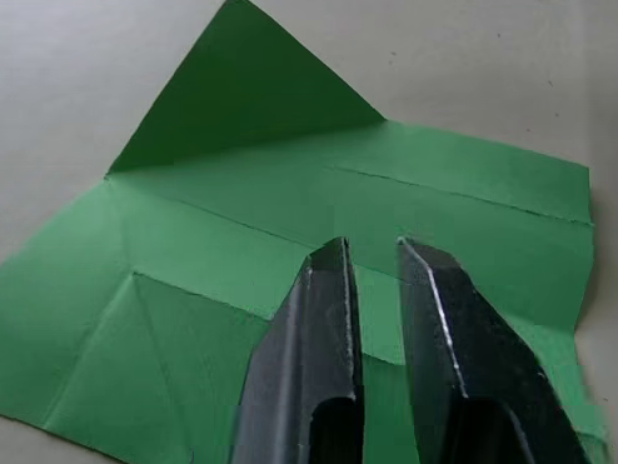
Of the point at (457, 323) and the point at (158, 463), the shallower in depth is the point at (457, 323).
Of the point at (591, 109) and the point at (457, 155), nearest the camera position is the point at (457, 155).
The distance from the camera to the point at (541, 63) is 22.1 centimetres.
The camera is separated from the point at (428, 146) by 17.4 centimetres.
